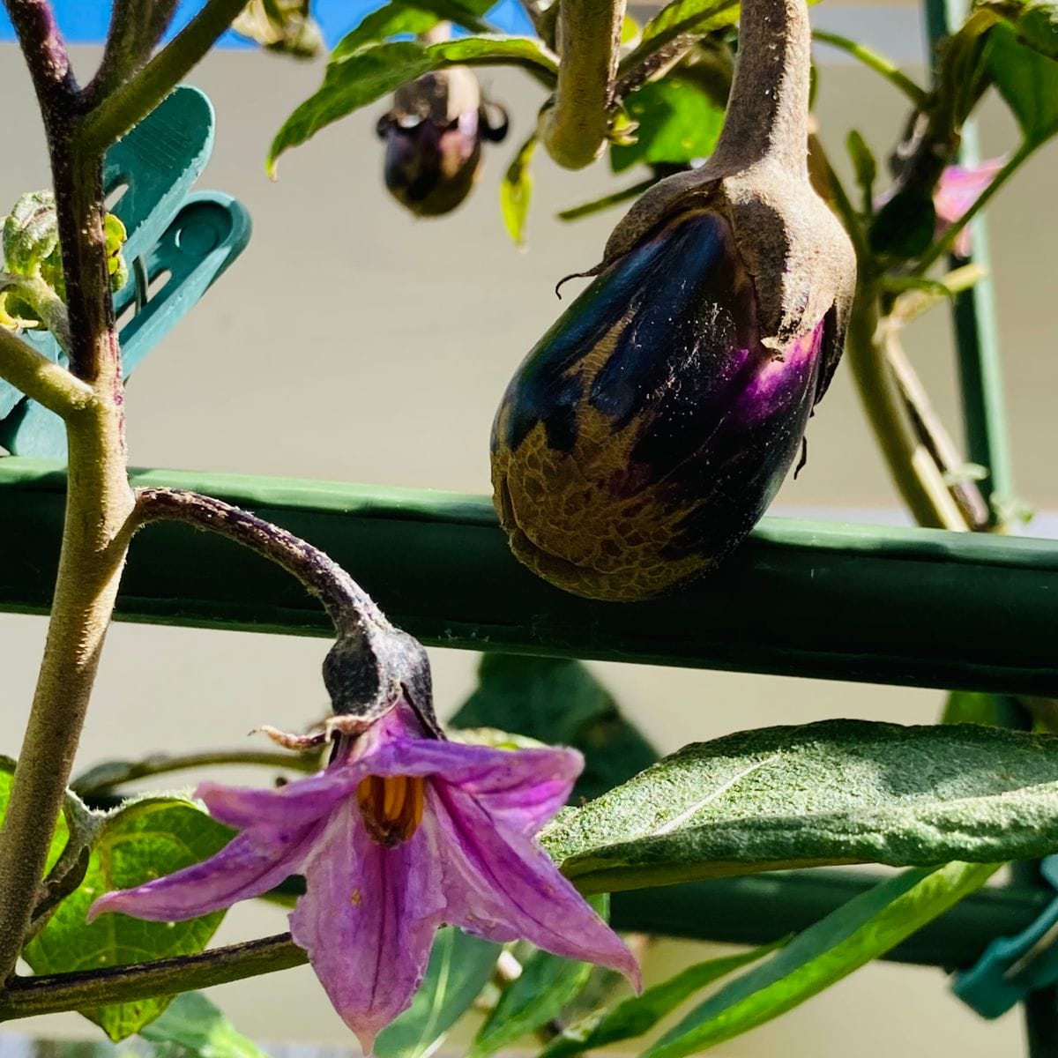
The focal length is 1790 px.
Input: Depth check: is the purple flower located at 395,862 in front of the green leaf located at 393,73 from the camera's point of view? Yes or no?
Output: Yes.
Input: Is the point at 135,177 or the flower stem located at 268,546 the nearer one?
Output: The flower stem located at 268,546.
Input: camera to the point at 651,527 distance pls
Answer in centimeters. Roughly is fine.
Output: 16 centimeters.
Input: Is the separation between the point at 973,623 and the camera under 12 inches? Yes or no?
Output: Yes.
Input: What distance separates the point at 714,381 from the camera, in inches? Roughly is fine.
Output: 6 inches.
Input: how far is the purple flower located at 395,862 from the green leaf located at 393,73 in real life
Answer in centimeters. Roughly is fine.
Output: 11 centimeters.
